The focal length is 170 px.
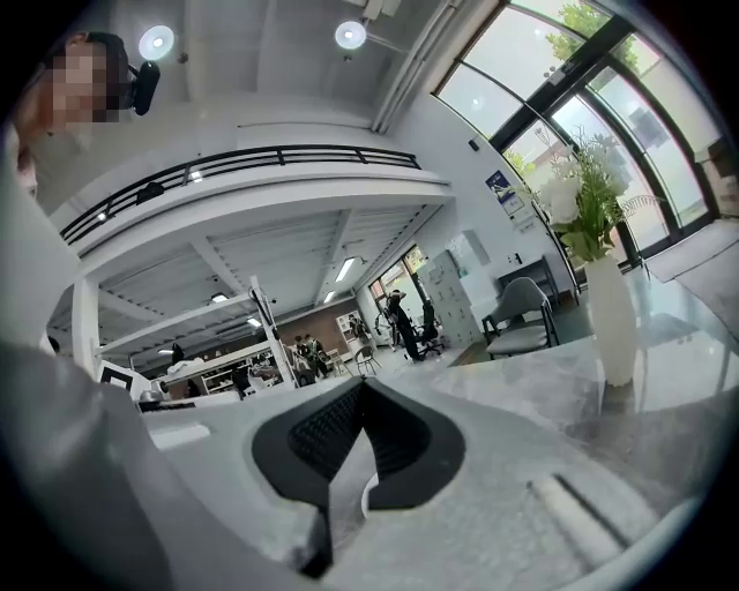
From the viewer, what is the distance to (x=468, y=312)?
9.227 ft

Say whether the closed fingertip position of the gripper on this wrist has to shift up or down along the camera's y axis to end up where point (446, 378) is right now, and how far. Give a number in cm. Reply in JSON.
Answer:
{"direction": "down", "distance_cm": 22.6}

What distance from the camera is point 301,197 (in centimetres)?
160.9

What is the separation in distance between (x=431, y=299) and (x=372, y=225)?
192.2cm

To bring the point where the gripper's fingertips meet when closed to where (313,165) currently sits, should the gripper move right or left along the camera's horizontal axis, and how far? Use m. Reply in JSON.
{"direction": "left", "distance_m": 0.586}

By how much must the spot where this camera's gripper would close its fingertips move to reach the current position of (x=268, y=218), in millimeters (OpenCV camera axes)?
(-1040, -852, 1541)

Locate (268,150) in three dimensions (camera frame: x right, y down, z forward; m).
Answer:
(-1.386, -2.027, 1.872)

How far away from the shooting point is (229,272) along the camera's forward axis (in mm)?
2433

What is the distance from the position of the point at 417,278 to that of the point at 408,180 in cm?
278.1

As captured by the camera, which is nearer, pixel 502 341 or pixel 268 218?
pixel 502 341

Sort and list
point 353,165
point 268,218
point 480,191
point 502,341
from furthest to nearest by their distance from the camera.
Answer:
point 480,191 → point 353,165 → point 268,218 → point 502,341

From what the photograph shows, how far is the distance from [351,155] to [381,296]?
3.459 meters

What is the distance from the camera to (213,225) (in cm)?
131.0

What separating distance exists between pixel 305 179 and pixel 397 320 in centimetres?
302.4

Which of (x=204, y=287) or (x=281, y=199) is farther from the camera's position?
(x=204, y=287)

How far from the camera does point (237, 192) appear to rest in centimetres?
136.0

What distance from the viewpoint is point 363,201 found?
2.062 meters

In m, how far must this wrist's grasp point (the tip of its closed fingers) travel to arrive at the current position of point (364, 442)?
0.410

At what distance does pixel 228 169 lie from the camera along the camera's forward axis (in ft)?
5.192

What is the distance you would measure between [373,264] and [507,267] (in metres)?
3.512

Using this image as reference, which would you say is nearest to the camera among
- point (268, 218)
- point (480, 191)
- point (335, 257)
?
point (268, 218)

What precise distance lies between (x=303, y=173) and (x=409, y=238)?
3.059m

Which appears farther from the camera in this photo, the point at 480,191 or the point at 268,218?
the point at 480,191

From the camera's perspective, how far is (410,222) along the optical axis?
379.3 centimetres

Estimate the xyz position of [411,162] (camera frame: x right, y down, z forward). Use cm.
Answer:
(93.4, -268.8, 302.5)

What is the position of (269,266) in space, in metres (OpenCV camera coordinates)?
(-1.782, -0.499, 2.965)

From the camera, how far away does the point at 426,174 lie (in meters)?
2.479
